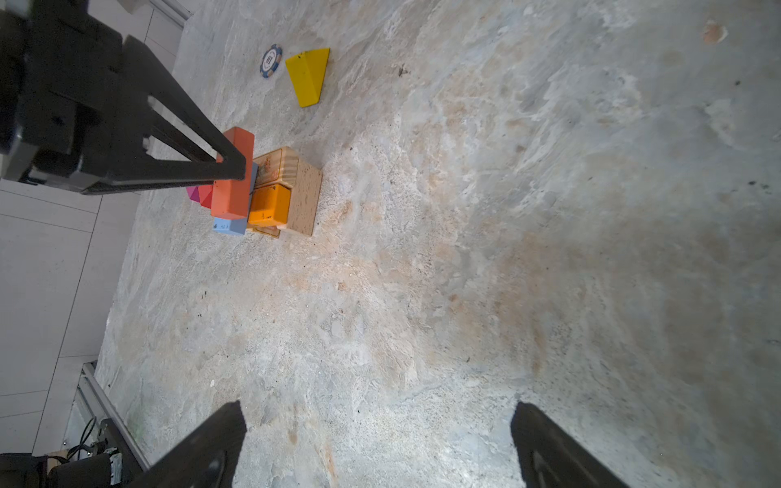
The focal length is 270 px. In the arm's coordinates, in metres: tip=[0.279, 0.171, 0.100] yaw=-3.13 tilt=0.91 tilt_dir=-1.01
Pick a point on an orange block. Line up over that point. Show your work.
Orange block: at (269, 207)
Going straight down, the gripper lands at: (454, 386)
Gap right in the image ≈ -0.127 m
Gap up in the image ≈ 0.125 m
Image right, in the arm's axes = (cos(yaw), sin(yaw)) = (cos(-3.13), sin(-3.13)) = (-1.000, -0.012)
Image up, in the arm's axes = (-sin(yaw), cos(yaw)) = (0.012, -1.000)
Move = gap right × image right + gap up × image up = -0.127 × (-1.000, -0.012) + 0.125 × (0.012, -1.000) = (0.129, -0.123) m
Goal = tip + move = (0.279, 0.171) + (0.129, -0.123) = (0.408, 0.048) m
Length of the move = √(0.129² + (-0.123)²) = 0.178 m
Lined up already (within 0.02 m)? 0.178 ≥ 0.02, so no
